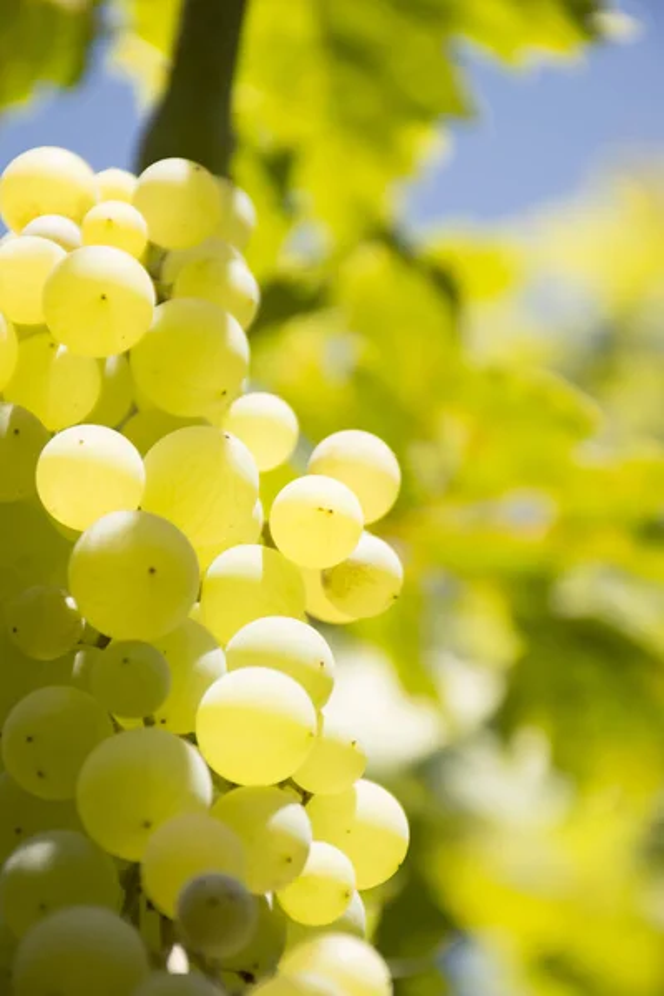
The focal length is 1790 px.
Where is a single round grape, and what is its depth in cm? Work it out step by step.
Position in the image: (140, 789)
Endpoints: (85, 829), (195, 747)
Size in pixels = sqrt((195 - 85)^2 + (829 - 747)^2) = 137 px
Physical size: about 1.5 cm
Distance from the camera = focal length * physical size / size in pixels = 1790 * 1.5 / 137 = 19.6 cm
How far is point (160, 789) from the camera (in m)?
0.197
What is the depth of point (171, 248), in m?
0.255
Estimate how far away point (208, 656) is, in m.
0.218
